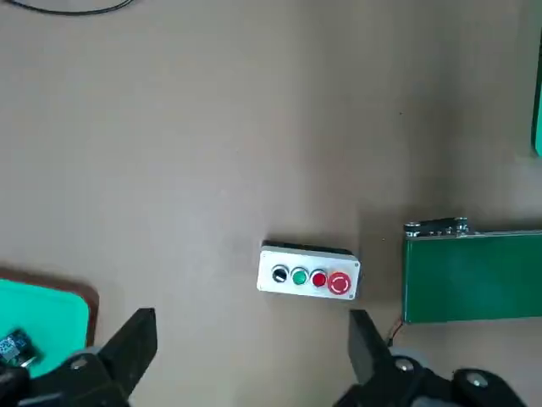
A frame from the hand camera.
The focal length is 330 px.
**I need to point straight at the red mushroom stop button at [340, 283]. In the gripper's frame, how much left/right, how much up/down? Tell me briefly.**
Go 11.3 cm to the right and 12.2 cm down.

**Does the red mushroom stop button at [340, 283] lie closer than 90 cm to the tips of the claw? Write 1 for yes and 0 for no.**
1

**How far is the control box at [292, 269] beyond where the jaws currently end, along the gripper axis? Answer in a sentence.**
In the gripper's forward direction, the gap from the tips to the control box at [292, 269] measures 39.0 cm.

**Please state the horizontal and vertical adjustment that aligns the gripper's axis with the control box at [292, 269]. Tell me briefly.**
Move 3.6 cm to the right and 10.2 cm down.

